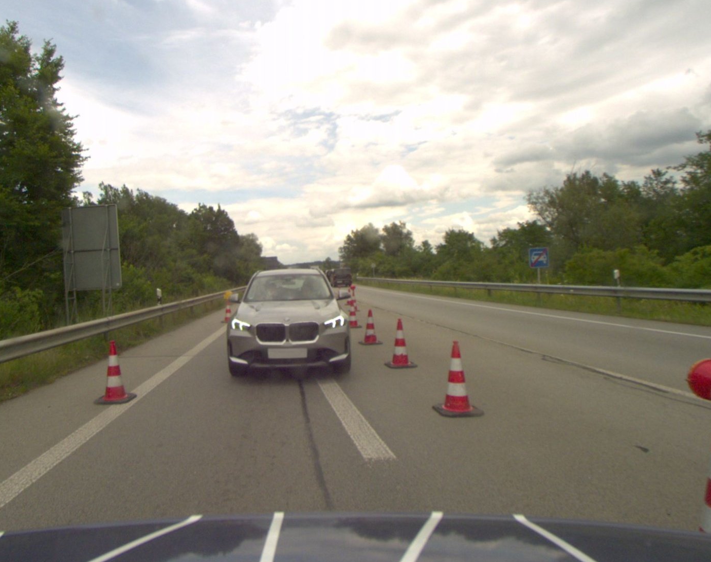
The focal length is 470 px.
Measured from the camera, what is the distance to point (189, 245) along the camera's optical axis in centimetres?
4521

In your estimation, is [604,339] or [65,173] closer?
[604,339]

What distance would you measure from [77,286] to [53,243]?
181cm

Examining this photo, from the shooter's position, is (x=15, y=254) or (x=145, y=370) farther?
(x=15, y=254)

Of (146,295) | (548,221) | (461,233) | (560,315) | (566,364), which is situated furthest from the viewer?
(461,233)

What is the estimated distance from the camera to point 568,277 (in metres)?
25.6

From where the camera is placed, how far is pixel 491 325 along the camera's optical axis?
13723 millimetres

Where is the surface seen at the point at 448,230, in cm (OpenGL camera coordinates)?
(1176, 706, -6759)

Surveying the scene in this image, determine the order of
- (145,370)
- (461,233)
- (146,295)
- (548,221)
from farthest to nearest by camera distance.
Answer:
(461,233) > (548,221) > (146,295) > (145,370)

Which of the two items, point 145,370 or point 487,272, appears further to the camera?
point 487,272

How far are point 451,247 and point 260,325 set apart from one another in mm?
59122

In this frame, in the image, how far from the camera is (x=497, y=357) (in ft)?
29.9

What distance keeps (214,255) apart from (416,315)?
1267 inches

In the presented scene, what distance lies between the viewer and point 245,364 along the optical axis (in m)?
6.28

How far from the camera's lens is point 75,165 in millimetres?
12306

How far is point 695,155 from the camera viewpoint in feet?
236

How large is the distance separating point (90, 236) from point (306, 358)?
9432 mm

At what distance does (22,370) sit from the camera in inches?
271

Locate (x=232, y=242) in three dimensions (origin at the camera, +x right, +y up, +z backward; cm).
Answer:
(-1297, 394, -4609)

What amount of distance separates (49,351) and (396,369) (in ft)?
18.7

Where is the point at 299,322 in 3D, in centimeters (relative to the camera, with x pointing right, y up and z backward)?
(-83, -56, -635)

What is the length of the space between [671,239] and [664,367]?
71584 millimetres

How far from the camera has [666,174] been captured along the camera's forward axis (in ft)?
224
